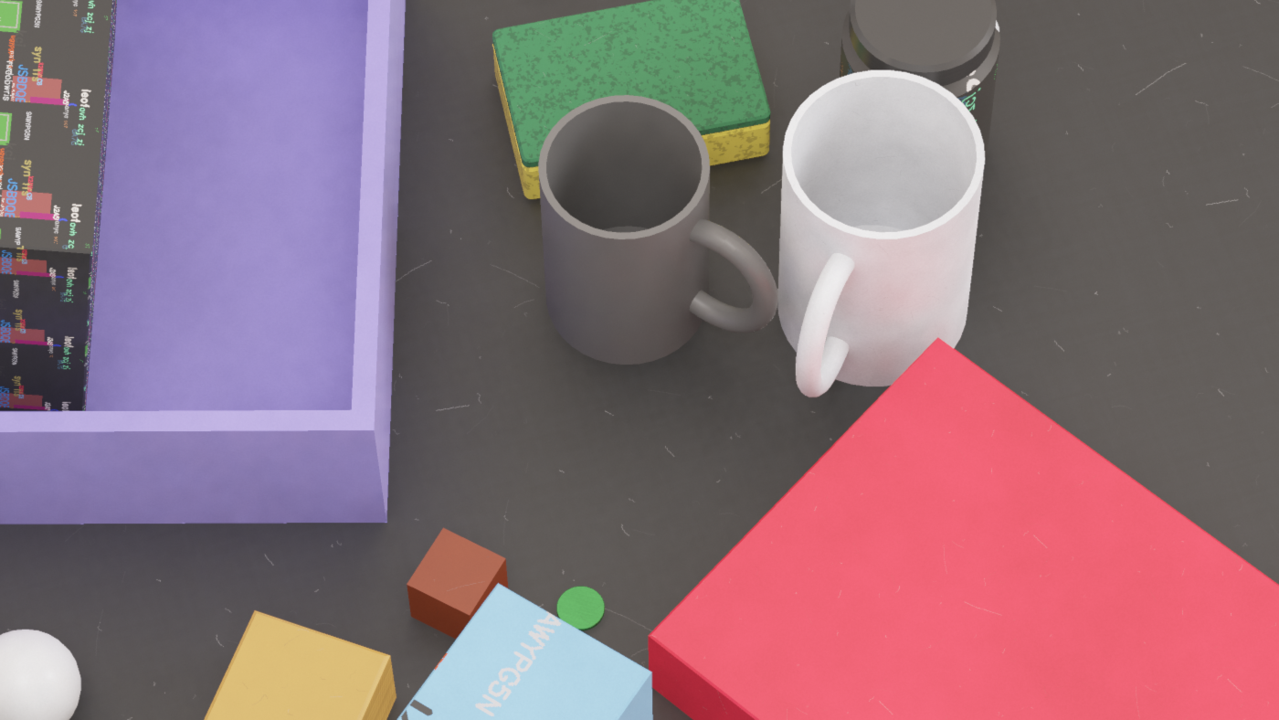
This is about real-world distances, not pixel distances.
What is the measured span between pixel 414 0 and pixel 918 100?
0.851ft

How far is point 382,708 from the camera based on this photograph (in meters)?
1.558

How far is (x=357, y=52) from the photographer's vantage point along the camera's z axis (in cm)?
172.5

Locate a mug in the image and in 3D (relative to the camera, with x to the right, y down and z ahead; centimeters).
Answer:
(876,183), at (9.6, -7.2, 165.0)

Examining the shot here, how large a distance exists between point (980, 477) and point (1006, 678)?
0.282 ft

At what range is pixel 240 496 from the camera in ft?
5.239

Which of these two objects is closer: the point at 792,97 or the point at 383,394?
the point at 383,394

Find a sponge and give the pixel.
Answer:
(635, 60)

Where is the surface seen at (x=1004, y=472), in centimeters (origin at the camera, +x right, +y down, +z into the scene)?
(14.1, 4.4, 157.3)

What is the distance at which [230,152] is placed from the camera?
5.579ft

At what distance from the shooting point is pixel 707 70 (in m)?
1.685

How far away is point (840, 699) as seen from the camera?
5.005ft

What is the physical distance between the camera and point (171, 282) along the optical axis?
166.9 cm

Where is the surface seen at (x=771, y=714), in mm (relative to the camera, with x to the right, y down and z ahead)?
(49, 133, 1523)

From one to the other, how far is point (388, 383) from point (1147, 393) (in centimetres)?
30.5

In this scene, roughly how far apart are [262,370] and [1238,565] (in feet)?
1.309

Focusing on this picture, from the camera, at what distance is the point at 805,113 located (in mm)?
1577

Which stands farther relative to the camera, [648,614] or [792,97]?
[792,97]
